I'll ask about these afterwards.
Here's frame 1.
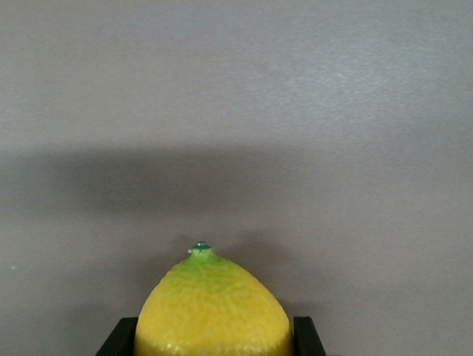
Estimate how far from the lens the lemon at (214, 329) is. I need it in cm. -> 11.7 centimeters
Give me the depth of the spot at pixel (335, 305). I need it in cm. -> 16.7 centimeters
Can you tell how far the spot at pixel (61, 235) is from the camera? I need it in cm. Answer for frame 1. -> 16.7 centimeters
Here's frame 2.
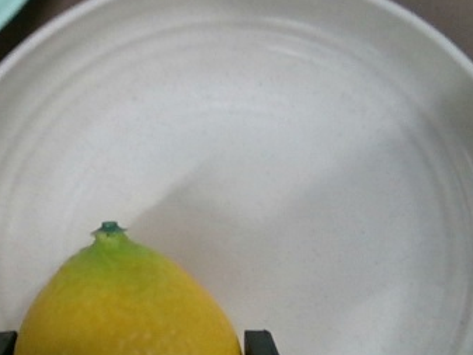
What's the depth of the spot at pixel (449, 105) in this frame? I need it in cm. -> 17.2 centimeters
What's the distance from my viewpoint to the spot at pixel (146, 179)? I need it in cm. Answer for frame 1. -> 16.4 centimeters
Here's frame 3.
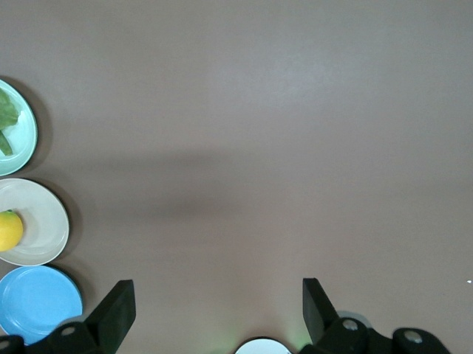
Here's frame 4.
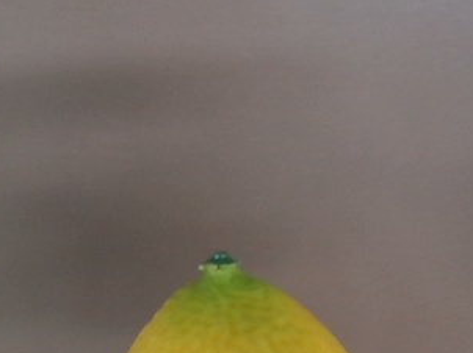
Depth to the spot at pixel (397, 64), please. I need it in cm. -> 33.2 centimeters
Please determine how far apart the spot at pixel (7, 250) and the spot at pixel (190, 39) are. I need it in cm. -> 16.7 centimeters
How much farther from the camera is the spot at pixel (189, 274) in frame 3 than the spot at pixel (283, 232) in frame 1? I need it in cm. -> 47.5 centimeters
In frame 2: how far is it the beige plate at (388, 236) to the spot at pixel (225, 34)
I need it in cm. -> 8.2 centimeters
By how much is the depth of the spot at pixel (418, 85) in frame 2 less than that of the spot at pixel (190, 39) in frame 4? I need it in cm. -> 16.4 centimeters
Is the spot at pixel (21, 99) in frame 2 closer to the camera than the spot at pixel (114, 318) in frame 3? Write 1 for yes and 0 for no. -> 0
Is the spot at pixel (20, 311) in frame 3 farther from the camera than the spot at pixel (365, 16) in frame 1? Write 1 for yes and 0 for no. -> 1
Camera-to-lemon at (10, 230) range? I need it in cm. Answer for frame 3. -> 56.6 centimeters
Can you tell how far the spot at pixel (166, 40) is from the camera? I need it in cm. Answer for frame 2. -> 16.1 centimeters
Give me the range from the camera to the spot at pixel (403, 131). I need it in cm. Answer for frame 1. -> 15.9 centimeters
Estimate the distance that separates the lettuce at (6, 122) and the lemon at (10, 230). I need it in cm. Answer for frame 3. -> 21.6 centimeters
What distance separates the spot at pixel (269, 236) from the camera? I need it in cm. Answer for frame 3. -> 61.7 centimeters
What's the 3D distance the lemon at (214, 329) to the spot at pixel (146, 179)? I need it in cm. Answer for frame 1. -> 7.5 centimeters
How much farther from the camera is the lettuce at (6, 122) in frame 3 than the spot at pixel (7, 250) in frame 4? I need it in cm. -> 19.0 centimeters
